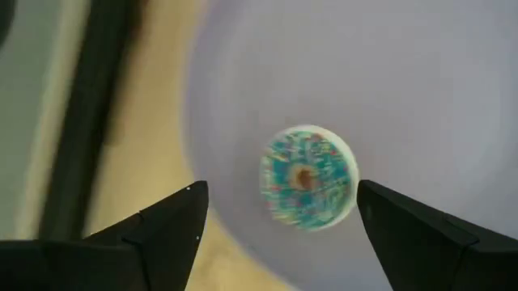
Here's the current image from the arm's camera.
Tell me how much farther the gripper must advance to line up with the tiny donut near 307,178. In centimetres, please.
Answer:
1.2 centimetres
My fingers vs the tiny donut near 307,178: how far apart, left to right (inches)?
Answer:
0.4 inches right
